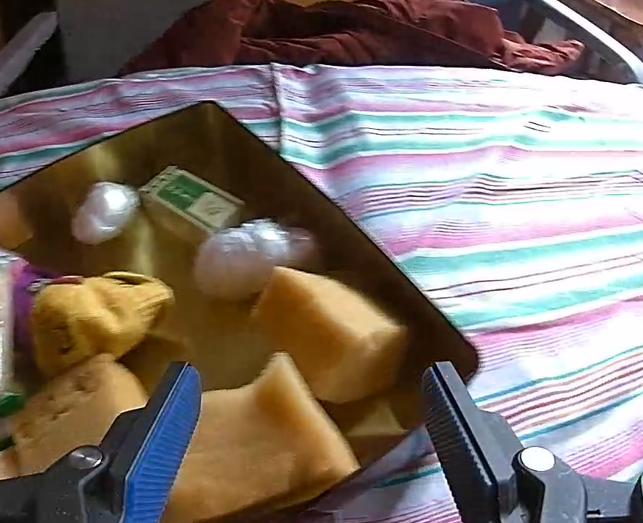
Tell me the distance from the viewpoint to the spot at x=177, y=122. The spot at x=177, y=122 has a depth from the camera of 318mm.
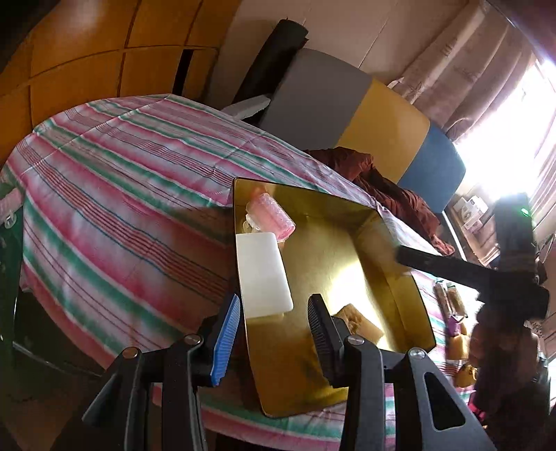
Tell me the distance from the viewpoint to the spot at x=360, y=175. The spot at x=360, y=175 has a depth from the camera of 632mm.
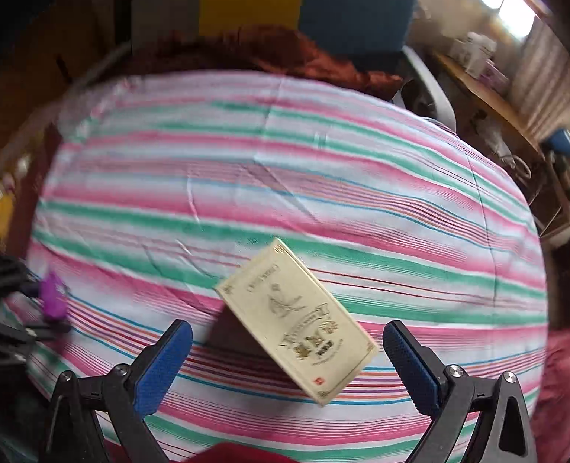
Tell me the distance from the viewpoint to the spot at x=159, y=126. The spot at x=159, y=126 has a depth from the camera of 245mm.
